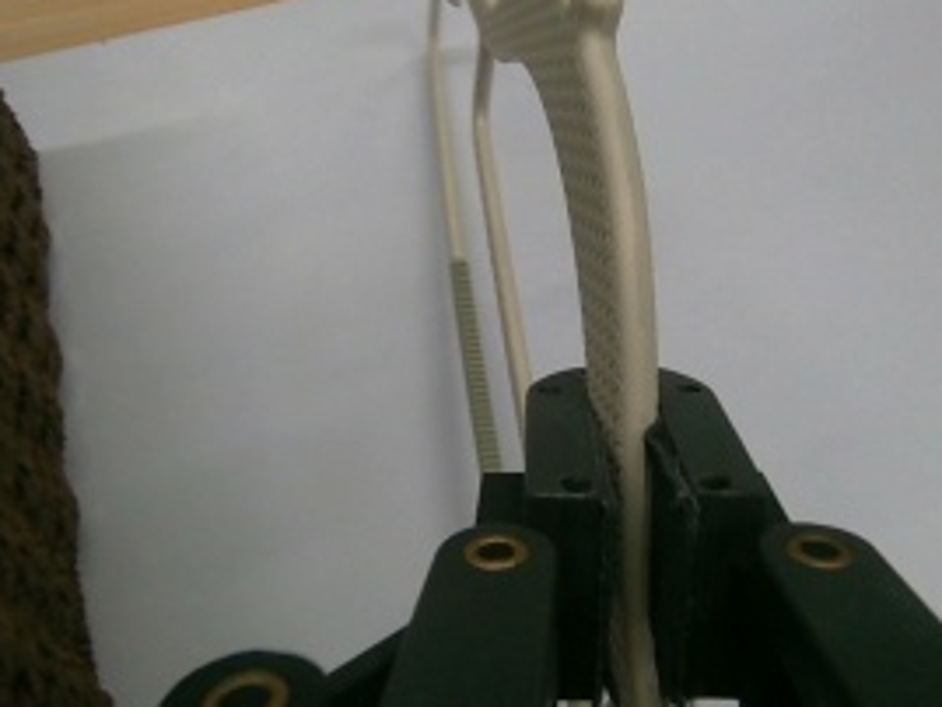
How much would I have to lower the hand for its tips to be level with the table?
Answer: 9.5 cm
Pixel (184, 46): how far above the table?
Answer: 0.0 cm
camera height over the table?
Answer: 19.4 cm
